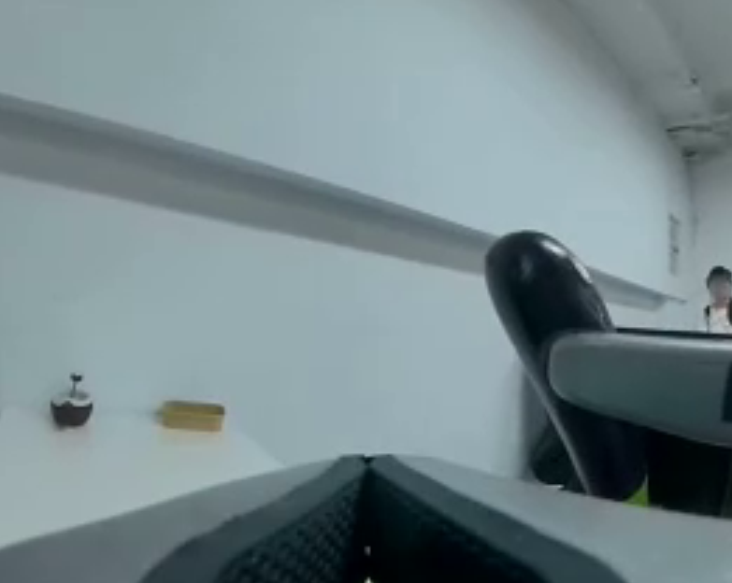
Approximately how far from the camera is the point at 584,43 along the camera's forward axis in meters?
2.47

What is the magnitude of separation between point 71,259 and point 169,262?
0.27 metres

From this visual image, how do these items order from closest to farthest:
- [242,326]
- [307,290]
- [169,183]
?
[169,183] < [242,326] < [307,290]

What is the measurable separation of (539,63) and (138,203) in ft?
7.10

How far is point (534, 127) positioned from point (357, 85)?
1.14 m

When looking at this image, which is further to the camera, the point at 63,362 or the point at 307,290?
the point at 307,290

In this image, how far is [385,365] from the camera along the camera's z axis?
1.63 m

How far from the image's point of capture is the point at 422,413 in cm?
176.0

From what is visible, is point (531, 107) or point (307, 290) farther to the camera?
point (531, 107)

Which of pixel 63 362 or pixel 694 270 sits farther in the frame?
pixel 694 270

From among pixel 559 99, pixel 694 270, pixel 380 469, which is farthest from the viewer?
pixel 694 270

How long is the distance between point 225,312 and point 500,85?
1.61 meters

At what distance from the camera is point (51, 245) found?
37.26 inches

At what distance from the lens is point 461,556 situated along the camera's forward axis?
0.07 meters

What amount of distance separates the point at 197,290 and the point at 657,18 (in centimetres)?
318.6

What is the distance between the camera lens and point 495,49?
5.945ft

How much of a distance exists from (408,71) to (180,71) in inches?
33.87

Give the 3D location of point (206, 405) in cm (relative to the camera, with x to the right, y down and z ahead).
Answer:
(-46.2, 33.6, 117.7)

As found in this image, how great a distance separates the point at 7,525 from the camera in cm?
47.3

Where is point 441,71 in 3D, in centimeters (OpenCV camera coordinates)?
(31.6, -90.2, 158.4)

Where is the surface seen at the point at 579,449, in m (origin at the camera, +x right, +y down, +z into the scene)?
(0.090, 0.068, 0.165)

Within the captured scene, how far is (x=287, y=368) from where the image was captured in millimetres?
1377

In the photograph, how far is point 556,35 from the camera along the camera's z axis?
7.255ft
